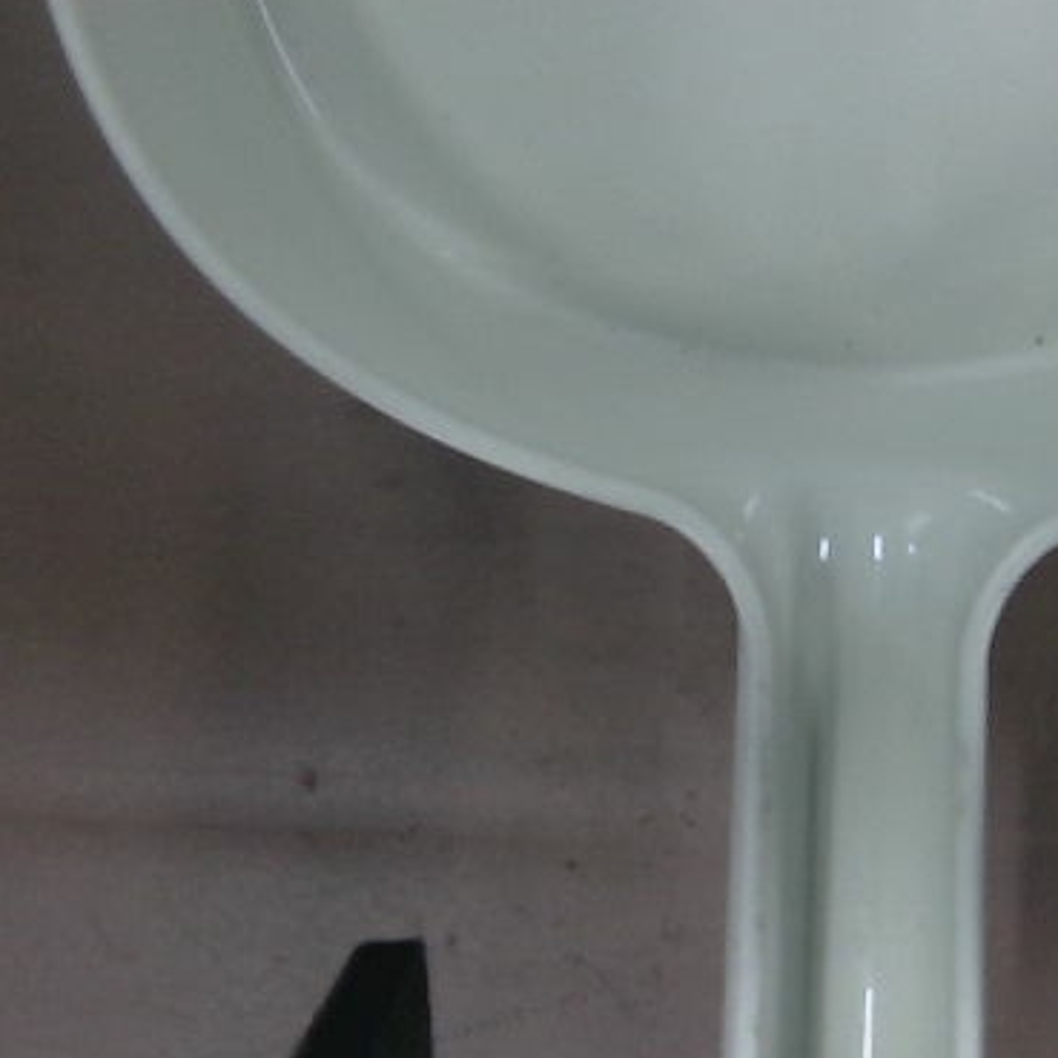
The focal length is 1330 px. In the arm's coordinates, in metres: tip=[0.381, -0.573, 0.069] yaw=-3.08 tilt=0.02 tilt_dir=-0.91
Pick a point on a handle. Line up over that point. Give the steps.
Handle: pixel (852, 861)
Spot straight below the gripper: (828, 964)
Error right in the picture ≈ 0.003 m
Error up in the picture ≈ 0.012 m
Picture right, in the arm's axes = (cos(yaw), sin(yaw)) = (cos(-3.08), sin(-3.08)) = (-0.998, -0.062)
Picture up, in the arm's axes = (-sin(yaw), cos(yaw)) = (0.062, -0.998)
Move = error right × picture right + error up × picture up = 0.003 × (-0.998, -0.062) + 0.012 × (0.062, -0.998) = (-0.002, -0.012) m
New position = tip + move = (0.381, -0.573) + (-0.002, -0.012) = (0.379, -0.585) m
Distance to move = √((-0.002)² + (-0.012)²) = 0.012 m
Lined up before moving (within 0.02 m)? 0.012 < 0.02, so yes
